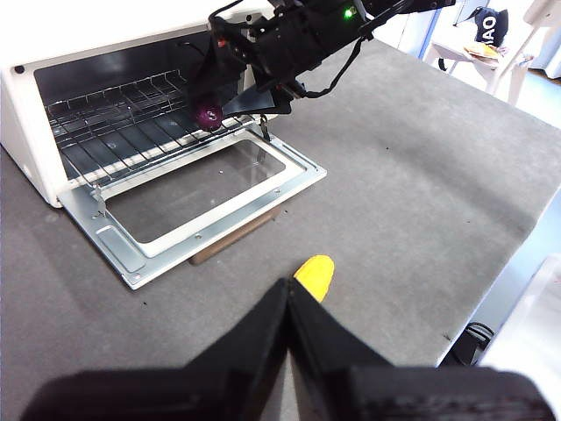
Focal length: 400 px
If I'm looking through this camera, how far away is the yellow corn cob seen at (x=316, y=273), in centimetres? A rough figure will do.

~43 centimetres

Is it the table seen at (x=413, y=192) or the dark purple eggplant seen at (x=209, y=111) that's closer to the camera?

the dark purple eggplant

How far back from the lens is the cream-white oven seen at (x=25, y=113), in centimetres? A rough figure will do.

~37 centimetres

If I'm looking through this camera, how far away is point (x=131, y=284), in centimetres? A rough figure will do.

~38 centimetres

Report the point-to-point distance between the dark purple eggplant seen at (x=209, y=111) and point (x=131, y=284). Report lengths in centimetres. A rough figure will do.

~24 centimetres

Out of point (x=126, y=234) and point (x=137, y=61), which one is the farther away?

point (x=137, y=61)

